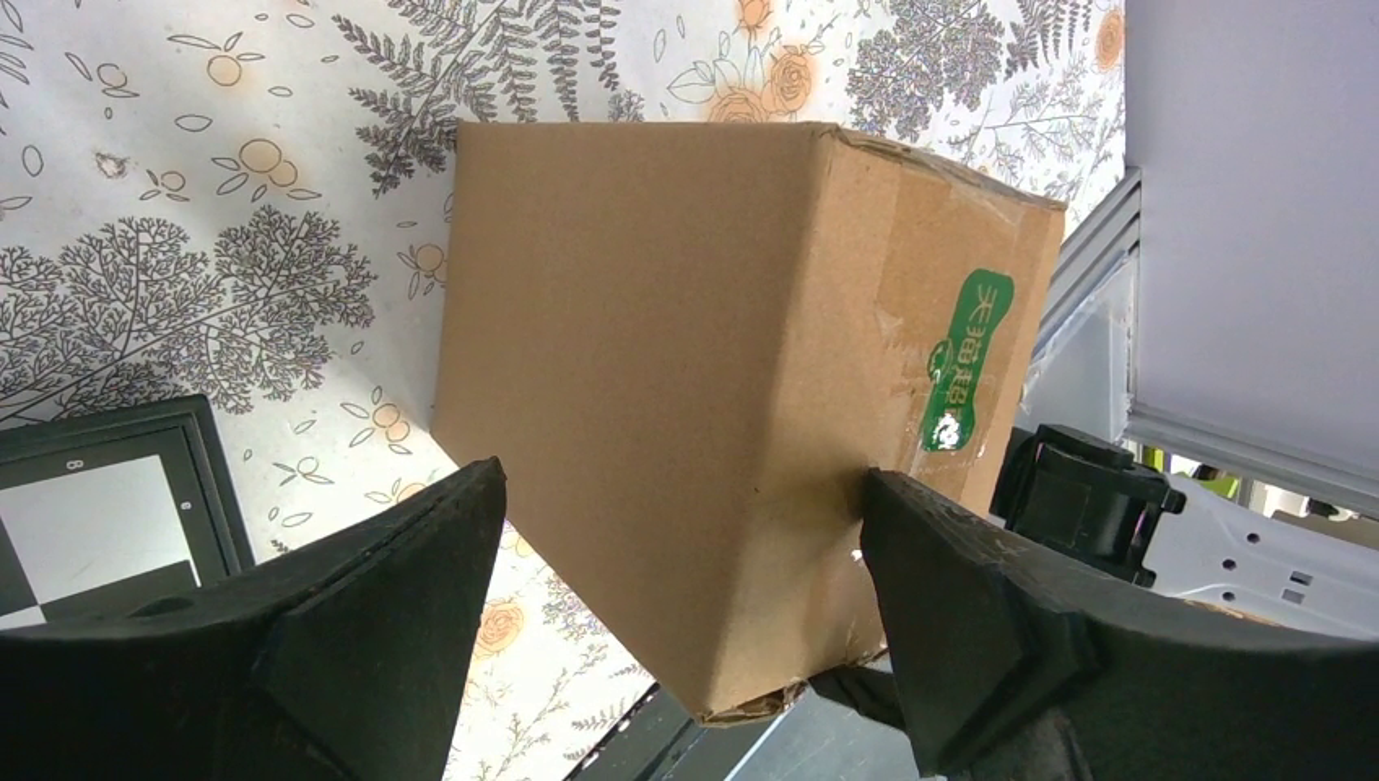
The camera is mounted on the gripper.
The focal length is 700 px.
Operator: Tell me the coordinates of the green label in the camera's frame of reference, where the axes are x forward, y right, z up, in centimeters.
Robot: (15.5, 6.6, 2.4)
